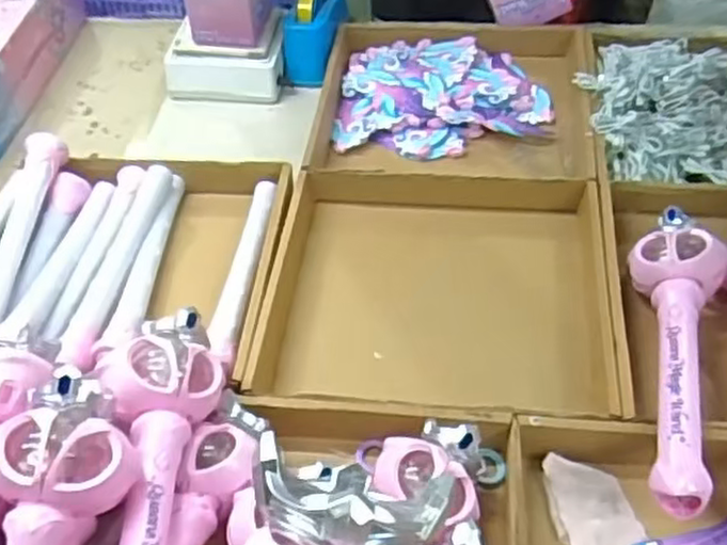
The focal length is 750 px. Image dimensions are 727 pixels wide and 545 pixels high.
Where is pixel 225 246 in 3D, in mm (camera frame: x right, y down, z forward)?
(-175, -33, 964)

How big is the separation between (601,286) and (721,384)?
0.531 feet

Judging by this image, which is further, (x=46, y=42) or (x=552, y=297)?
(x=46, y=42)

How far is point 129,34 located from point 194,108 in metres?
0.24

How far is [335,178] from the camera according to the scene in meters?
0.96

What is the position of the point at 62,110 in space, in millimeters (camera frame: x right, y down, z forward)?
(-461, -248, 1166)

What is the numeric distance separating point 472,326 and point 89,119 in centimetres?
68.9

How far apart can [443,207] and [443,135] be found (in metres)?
0.18

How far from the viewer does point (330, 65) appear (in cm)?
111.5

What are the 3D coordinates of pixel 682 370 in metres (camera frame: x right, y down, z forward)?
(0.309, 0.095, 0.724)

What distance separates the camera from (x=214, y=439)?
70.6 cm

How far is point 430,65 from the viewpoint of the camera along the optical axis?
1.15 metres

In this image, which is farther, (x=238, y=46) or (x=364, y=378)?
(x=238, y=46)

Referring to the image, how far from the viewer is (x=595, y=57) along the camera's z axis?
3.605ft

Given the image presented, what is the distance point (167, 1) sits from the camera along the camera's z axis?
1424 mm

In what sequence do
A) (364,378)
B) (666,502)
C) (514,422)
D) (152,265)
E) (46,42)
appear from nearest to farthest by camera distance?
(666,502), (514,422), (364,378), (152,265), (46,42)

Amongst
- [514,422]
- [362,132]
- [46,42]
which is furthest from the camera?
[46,42]

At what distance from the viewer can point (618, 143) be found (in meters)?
0.98

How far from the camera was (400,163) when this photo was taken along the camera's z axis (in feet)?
3.36

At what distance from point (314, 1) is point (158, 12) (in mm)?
430

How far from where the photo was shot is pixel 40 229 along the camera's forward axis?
950 millimetres

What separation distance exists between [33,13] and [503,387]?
91.0cm

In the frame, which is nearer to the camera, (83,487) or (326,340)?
(83,487)
